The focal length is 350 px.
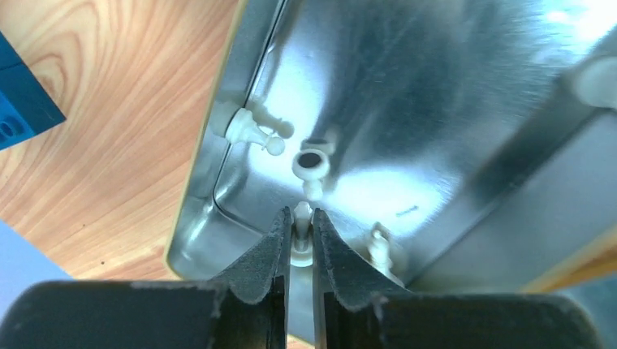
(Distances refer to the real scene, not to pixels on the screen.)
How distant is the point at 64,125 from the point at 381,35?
170 mm

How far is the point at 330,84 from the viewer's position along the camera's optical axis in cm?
14.0

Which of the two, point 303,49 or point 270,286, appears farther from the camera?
point 303,49

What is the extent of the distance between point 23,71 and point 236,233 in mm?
133

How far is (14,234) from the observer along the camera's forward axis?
0.833 ft

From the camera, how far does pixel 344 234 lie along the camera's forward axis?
181 mm

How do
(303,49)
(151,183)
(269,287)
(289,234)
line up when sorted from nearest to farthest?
(269,287)
(289,234)
(303,49)
(151,183)

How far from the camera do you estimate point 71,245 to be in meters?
0.246

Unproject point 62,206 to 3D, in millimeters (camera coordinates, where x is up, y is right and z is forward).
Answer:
(-21, -160, 225)

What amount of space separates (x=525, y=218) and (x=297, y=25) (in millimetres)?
124

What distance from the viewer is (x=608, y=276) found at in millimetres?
151

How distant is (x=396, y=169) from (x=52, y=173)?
0.662 feet

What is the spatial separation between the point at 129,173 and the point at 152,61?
0.071 metres

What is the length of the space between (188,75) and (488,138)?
5.01 inches

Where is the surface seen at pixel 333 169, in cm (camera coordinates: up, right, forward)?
(0.2, 1.1, 16.2)

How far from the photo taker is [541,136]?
0.131m

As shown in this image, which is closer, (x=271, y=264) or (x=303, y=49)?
(x=271, y=264)

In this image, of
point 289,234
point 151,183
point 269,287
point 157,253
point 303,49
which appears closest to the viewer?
point 269,287

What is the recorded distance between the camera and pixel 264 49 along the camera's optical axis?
5.49 inches

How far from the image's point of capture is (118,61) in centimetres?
15.7

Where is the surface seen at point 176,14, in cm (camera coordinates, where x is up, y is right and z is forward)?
(6.4, -5.3, 14.0)

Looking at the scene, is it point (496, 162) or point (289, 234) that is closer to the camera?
point (289, 234)

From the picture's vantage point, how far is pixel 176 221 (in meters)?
0.197
